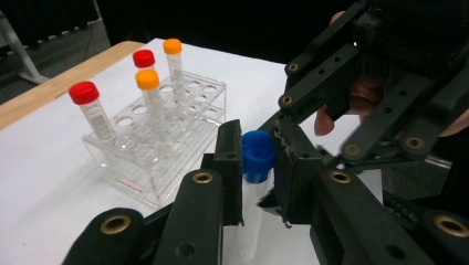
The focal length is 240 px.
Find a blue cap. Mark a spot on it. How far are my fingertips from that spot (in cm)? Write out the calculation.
Where the fingertips would meet: at (254, 148), depth ~ 11.4 cm
Blue cap: at (258, 142), depth ~ 8.9 cm
Ahead = object depth - fingertip depth = 8.9 - 11.4 = -2.5 cm
Right of the fingertips ~ -0.1 cm
Down from the fingertips ~ -0.4 cm
Straight-line distance = sqrt(ahead**2 + right**2 + down**2) = sqrt((-2.5)**2 + (-0.1)**2 + (-0.4)**2) = 2.5 cm
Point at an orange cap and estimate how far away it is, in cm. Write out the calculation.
Pixel: (147, 78)
Opposite edges: (136, 80), (158, 80)
Span in pixels = 158 - 136 = 22 px
Real span ~ 2.0 cm
Depth = focal length * real span / span in pixels = 240 * 2.0 / 22 = 21.8 cm
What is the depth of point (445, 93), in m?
0.09
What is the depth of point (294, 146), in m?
0.08
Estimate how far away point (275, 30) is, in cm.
89.6
